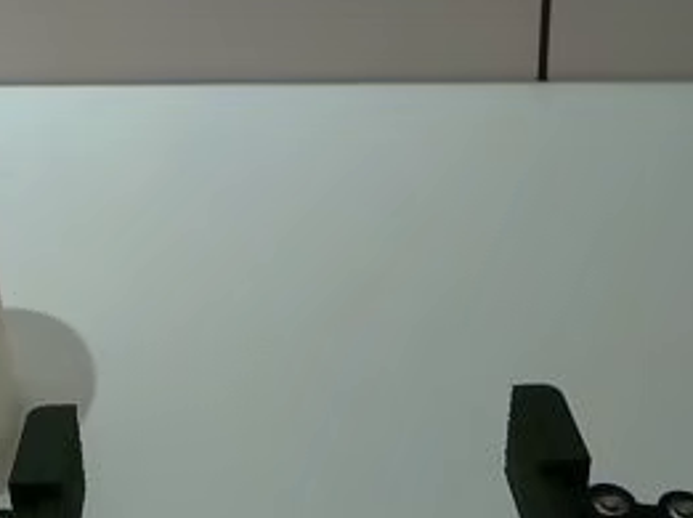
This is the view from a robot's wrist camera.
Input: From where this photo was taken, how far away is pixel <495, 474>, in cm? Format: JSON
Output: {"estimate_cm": 36.1}
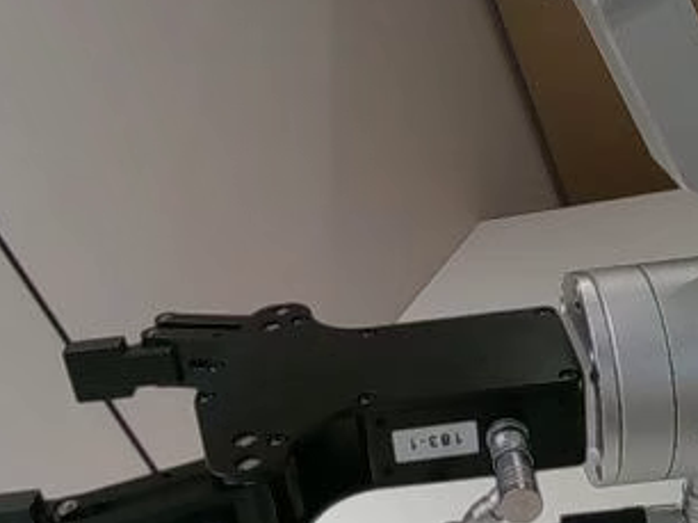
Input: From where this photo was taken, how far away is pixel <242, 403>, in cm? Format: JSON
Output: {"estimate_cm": 22.7}
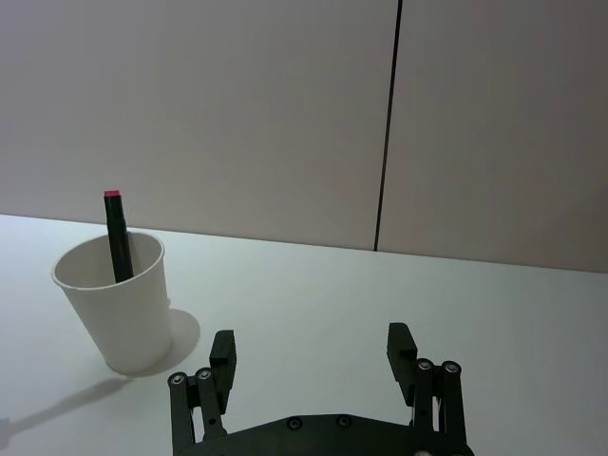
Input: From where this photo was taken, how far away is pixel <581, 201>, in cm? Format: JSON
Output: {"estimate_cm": 42.8}
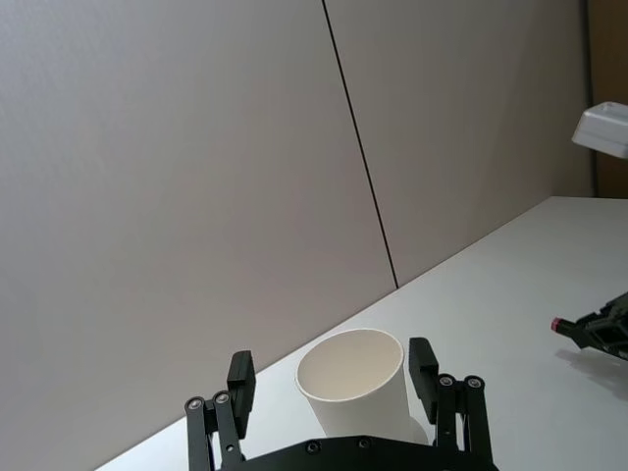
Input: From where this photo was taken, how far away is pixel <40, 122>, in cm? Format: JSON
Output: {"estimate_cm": 37.5}
